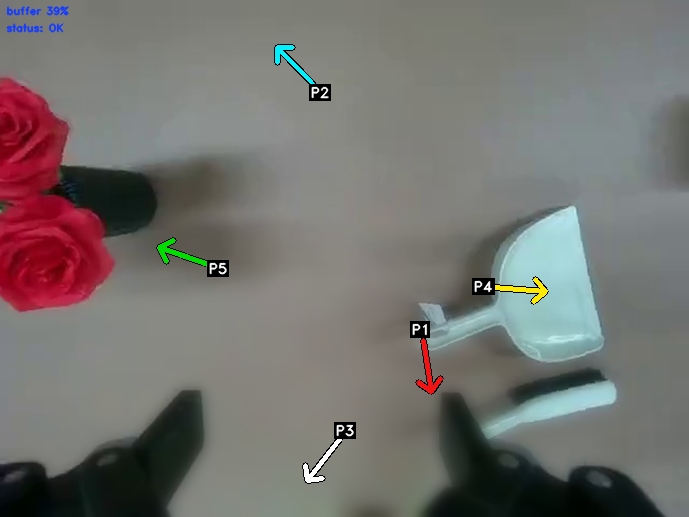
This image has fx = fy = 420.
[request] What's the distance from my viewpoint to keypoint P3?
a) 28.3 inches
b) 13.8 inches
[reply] a
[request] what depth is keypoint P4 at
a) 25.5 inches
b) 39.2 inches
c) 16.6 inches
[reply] a
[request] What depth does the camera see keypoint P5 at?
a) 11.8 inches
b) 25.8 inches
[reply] b
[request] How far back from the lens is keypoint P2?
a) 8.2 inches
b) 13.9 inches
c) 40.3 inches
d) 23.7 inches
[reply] d
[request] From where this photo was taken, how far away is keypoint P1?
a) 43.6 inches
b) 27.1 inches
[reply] b
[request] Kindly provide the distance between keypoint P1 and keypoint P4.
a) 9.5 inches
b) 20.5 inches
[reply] a
